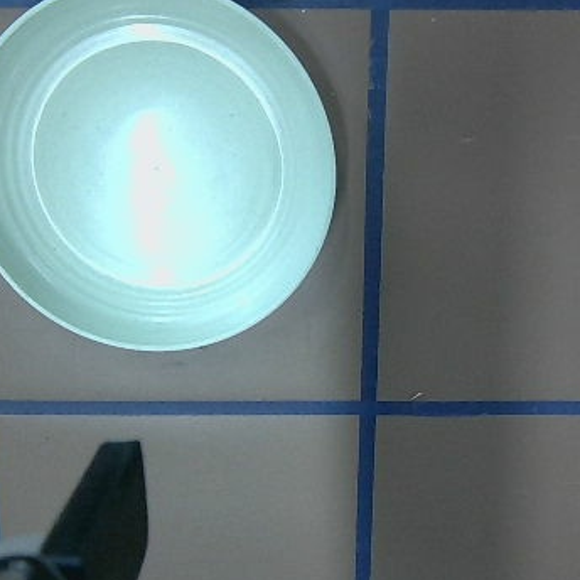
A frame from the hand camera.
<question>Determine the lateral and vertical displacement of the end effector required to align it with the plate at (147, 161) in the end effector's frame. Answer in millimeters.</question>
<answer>115 mm left, then 37 mm up.</answer>
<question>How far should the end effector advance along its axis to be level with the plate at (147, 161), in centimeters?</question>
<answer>28.5 cm.</answer>
